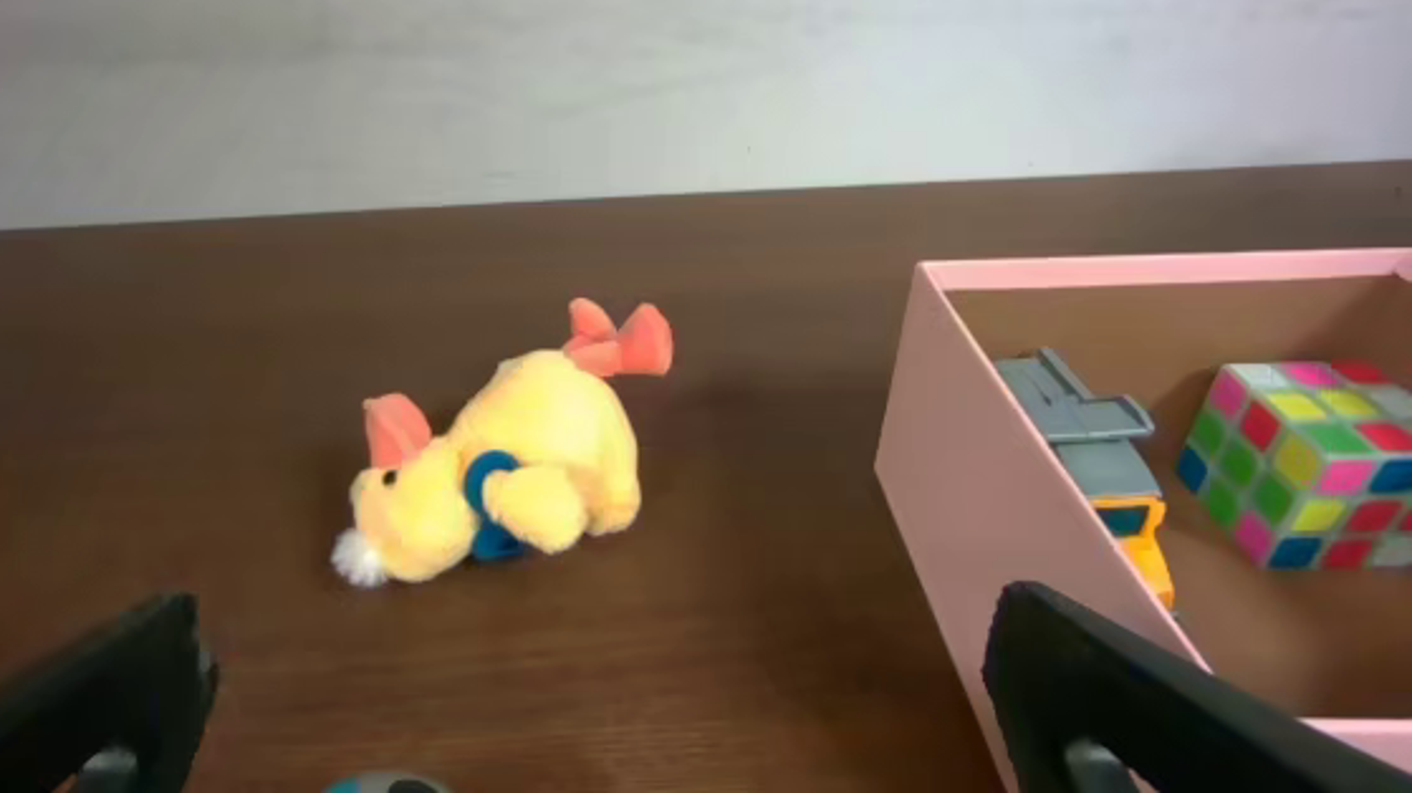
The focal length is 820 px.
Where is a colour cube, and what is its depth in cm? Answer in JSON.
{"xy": [1297, 455], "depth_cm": 29.2}
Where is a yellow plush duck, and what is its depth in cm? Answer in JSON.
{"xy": [483, 491], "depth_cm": 29.7}
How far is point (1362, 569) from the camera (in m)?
0.305
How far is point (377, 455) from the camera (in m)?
0.312
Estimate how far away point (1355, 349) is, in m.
0.328
